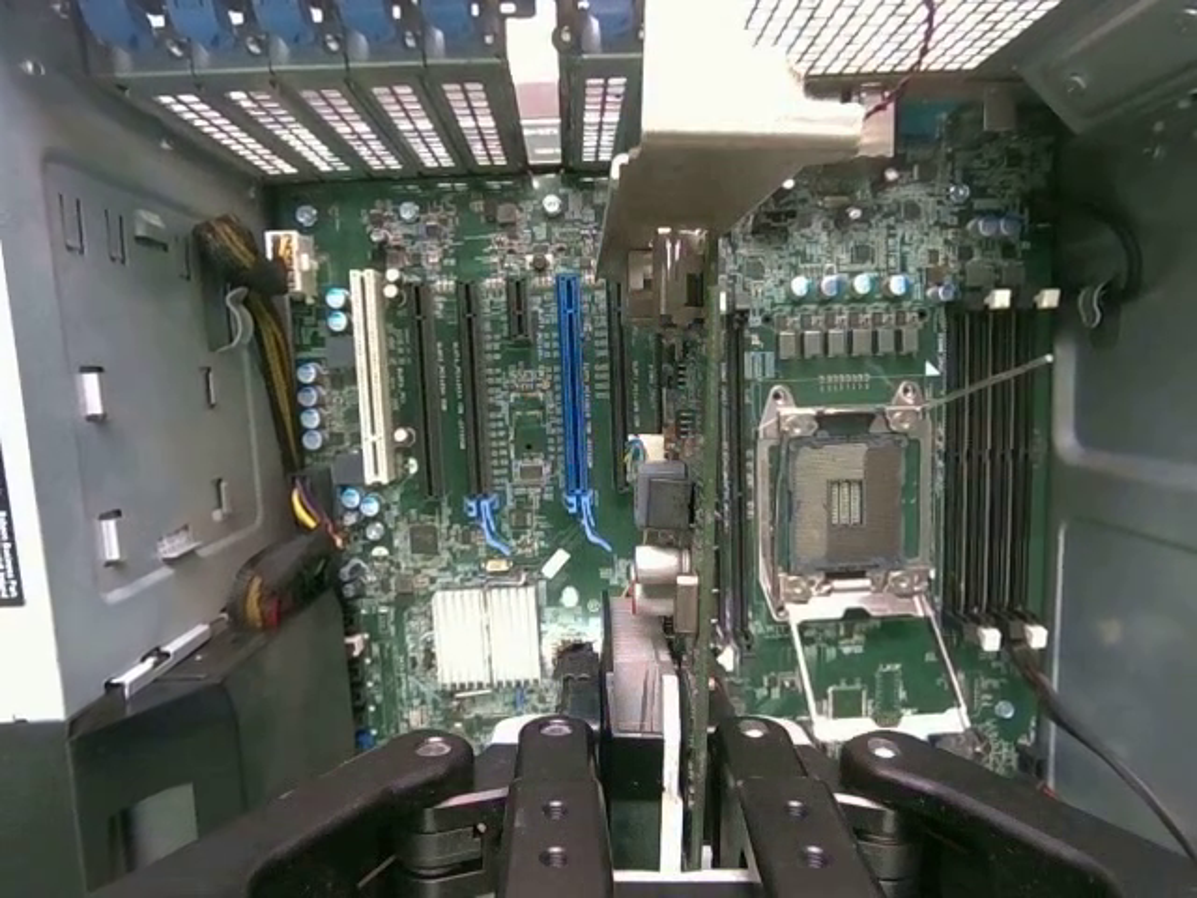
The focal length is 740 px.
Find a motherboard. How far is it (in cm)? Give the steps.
Location: (526, 444)
Edge pixels: (305, 430), (1045, 438)
Apparent size = √((1045 − 305)² + (438 − 430)²) = 740 px
Real size ≈ 31.6 cm
Depth = focal length × real size ÷ apparent size = 740 × 31.6 ÷ 740 = 31.6 cm
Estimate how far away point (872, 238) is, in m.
0.307
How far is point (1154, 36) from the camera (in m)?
0.206
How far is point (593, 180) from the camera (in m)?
0.302
